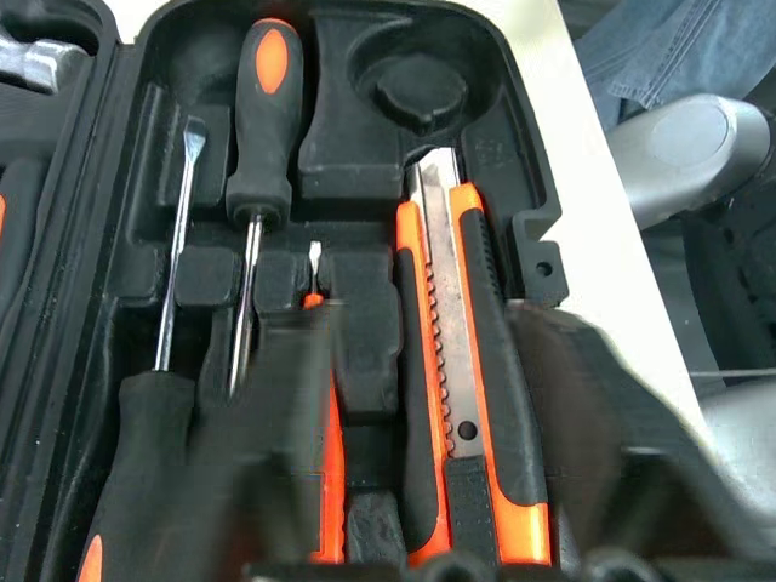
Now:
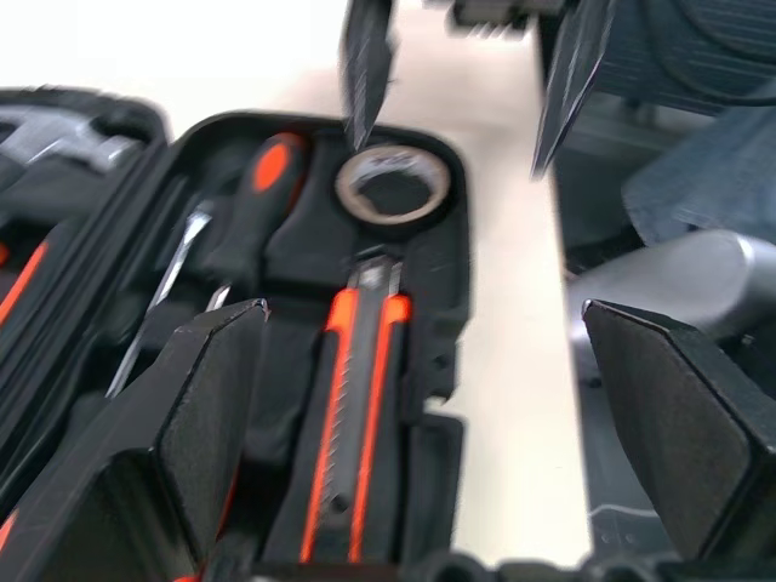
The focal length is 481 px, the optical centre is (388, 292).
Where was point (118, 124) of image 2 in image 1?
[38, 20]
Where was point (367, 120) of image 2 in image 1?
out of view
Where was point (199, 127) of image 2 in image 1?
[159, 18]
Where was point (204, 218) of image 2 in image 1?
[199, 136]
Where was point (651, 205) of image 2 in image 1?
hidden
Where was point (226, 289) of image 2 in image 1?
[260, 221]
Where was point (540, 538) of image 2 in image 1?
hidden
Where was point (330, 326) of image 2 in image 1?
[400, 246]
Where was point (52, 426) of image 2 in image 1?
[106, 422]
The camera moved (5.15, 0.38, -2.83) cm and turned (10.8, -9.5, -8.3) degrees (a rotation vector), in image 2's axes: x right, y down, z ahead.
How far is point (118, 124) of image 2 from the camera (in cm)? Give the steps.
Match in image 1: (38, 20)
Lens distortion: small
Without the rotation = (38, 20) rotated by (-10.8, 9.5, 8.3) degrees = (199, 113)
Disparity in x = 199 − 118 = 81 px
Pixels from centre = 199 − 388 = -189 px
Depth = (focal length × move right − pixels from centre × move ahead) ÷ disparity = (481 × 5.15 − (-189) × (-2.83)) ÷ 81 = (2477.15 − 534.87) ÷ 81 = 1942.28 ÷ 81 = 24.0 cm
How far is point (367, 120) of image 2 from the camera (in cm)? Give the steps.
Match in image 1: out of view, so can't triangulate
Depth by eye ≈ 19.3 cm
